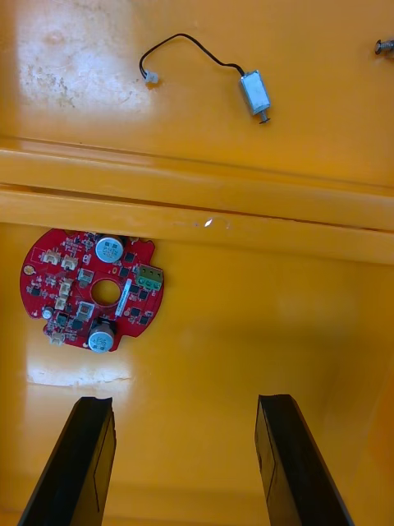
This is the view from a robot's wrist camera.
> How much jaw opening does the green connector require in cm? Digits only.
1.6
